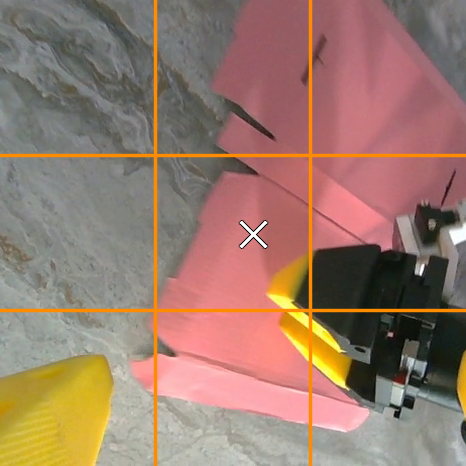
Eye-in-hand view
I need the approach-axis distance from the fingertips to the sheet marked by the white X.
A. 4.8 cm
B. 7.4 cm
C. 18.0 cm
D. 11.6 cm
C
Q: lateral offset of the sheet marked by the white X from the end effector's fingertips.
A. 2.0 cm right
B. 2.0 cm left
B
